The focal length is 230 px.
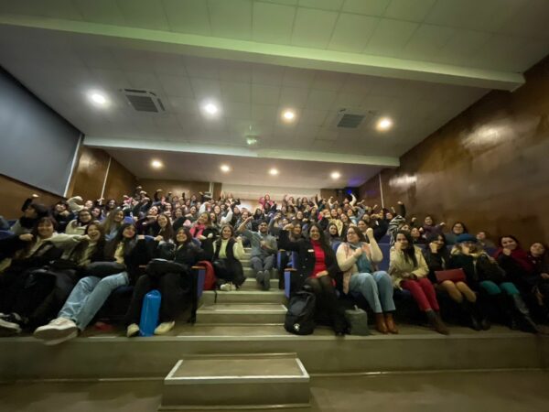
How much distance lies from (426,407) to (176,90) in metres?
5.18

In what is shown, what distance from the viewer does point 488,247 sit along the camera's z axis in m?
3.69

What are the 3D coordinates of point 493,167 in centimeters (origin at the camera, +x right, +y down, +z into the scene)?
(370, -66, 392)

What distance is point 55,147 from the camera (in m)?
4.95

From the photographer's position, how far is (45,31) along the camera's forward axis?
2947 mm

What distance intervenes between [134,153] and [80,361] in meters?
5.98

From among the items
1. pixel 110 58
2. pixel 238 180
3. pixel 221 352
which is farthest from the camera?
pixel 238 180

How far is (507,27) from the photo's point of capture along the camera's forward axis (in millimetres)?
2908

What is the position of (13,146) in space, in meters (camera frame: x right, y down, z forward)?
(-4.52, -1.04, 4.03)

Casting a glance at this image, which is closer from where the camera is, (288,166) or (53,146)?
(53,146)

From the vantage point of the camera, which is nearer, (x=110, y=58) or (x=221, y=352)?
(x=221, y=352)

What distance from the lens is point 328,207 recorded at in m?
6.12

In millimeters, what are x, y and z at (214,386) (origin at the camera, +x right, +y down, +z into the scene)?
(-404, 1220, 1569)

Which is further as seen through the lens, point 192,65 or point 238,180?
point 238,180

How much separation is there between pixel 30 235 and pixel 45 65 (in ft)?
10.3

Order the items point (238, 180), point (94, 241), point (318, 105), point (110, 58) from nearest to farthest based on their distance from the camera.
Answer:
point (94, 241) → point (110, 58) → point (318, 105) → point (238, 180)

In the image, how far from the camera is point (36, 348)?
1809mm

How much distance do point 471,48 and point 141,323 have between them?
5178 mm

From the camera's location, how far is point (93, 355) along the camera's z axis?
1.85 metres

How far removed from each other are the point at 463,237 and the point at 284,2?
158 inches

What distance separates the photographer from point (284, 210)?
20.5 feet

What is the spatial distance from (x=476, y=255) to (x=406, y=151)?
4125 millimetres

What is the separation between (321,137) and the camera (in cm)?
569
